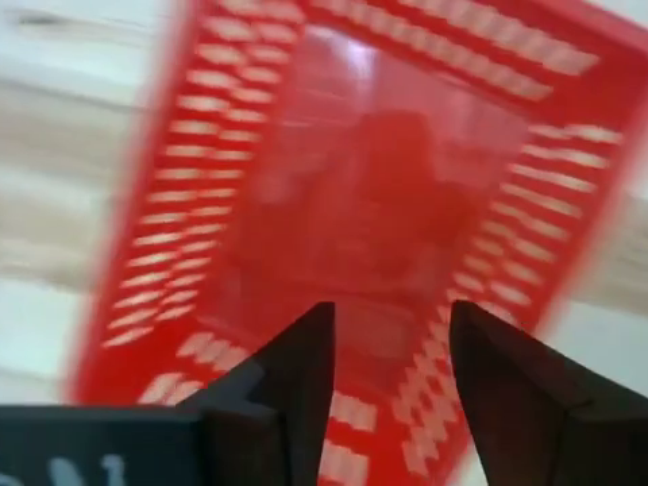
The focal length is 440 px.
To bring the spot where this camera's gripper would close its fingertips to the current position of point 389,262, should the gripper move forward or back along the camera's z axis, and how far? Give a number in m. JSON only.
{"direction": "forward", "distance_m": 0.061}

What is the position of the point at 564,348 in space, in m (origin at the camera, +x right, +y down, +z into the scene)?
(0.096, 0.042, 0.166)

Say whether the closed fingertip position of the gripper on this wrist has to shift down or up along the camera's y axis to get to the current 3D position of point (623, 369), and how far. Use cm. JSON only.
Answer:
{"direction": "down", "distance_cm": 3.1}

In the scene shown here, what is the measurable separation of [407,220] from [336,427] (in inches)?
3.68

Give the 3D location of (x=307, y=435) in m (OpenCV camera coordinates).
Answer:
(-0.003, 0.032, 0.074)

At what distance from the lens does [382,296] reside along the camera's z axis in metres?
0.172

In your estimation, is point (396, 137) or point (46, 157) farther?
point (46, 157)

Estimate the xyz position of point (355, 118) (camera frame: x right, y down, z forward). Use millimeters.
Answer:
(12, -46, 161)

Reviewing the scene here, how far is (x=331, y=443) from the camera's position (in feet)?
0.616

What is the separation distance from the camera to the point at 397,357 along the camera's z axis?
17.7 centimetres

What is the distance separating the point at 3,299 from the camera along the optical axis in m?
0.200

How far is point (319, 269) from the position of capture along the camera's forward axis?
174 millimetres

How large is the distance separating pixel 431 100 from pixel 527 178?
0.149 ft

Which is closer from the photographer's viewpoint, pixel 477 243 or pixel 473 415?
pixel 473 415

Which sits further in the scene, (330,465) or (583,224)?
(330,465)

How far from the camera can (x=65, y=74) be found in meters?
0.175

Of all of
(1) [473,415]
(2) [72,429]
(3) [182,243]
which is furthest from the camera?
(3) [182,243]

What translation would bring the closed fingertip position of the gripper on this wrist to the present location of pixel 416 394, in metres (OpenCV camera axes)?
(0.021, 0.044, 0.071)

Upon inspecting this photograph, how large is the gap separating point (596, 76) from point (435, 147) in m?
0.060

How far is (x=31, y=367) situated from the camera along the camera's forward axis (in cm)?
20.5

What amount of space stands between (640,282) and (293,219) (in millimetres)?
135

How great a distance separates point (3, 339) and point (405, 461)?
187 millimetres

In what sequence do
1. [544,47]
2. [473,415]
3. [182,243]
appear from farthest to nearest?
[182,243] → [544,47] → [473,415]

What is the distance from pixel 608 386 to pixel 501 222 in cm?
10.6

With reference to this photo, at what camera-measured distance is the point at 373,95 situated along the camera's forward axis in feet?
0.519

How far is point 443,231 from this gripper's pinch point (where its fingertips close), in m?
0.067

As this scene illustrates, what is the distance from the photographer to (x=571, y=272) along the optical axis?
0.525 feet
